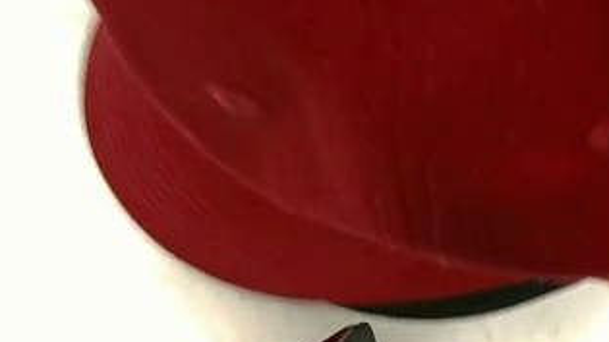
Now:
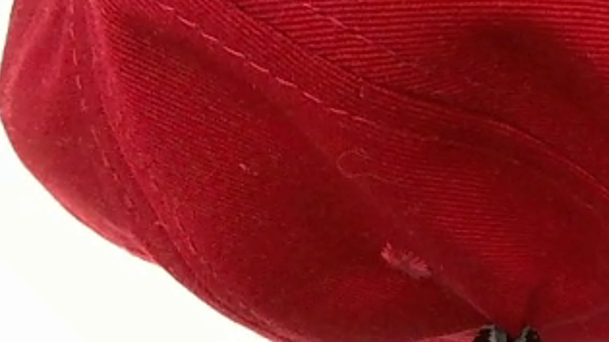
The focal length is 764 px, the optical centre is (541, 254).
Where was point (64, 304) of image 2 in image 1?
out of view
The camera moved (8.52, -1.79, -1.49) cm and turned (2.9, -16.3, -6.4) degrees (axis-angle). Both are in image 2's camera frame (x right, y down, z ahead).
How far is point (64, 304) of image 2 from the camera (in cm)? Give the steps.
In image 1: out of view, so can't triangulate
Estimated depth ≈ 29.5 cm
